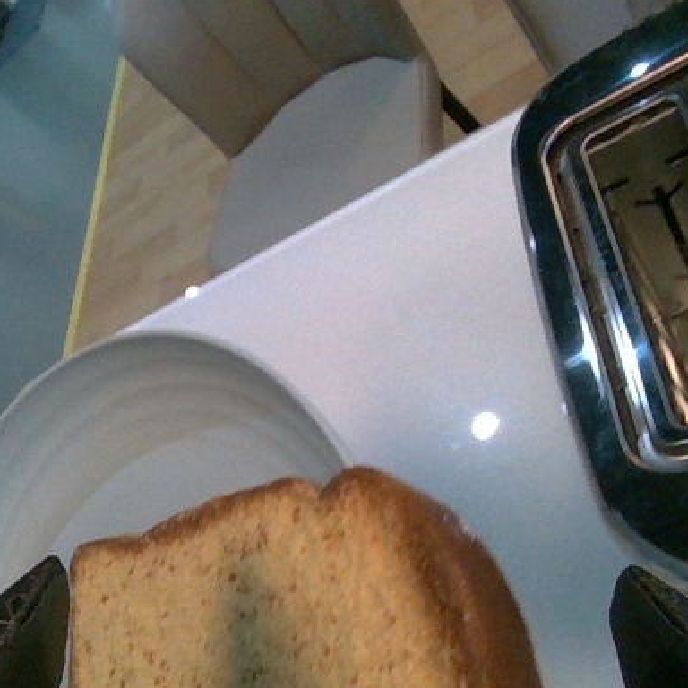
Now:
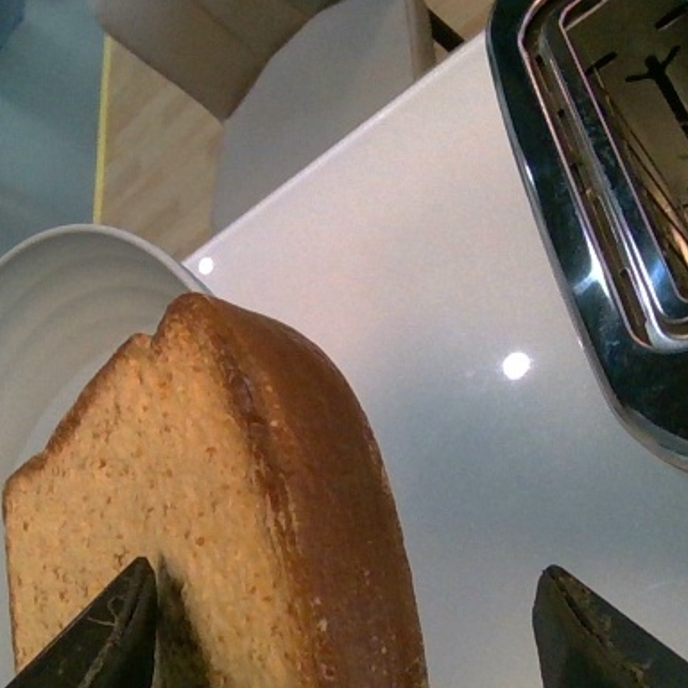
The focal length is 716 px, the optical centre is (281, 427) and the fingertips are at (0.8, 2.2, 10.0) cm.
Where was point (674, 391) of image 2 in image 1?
[661, 509]
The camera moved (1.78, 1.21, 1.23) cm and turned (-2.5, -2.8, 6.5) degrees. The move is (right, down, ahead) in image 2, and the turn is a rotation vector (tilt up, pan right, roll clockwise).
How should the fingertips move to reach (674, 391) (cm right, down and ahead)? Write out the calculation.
In image 1: (661, 509)
Lens distortion: small
Without the rotation = (661, 509) rotated by (2.5, 2.8, -6.5) degrees = (711, 433)
Shift in y = 433 - 391 = 42 px
Pixels from centre = 433 - 427 = 6 px
Depth = (focal length * move down - pixels from centre * move ahead) / shift = (716 * 1.21 - 6 * 1.23) / 42 = (866.36 - 7.38) / 42 = 858.98 / 42 = 20.5 cm
Right of the camera ~ 11.4 cm
Down from the camera ~ -1.0 cm
From the fingertips = (right, down, depth) - fingertips = (11.4, -1.0, 20.5) - (0.8, 2.2, 10.0) = (10.6, -3.2, 10.5) cm
If I closed now, would that point be between the fingertips? no
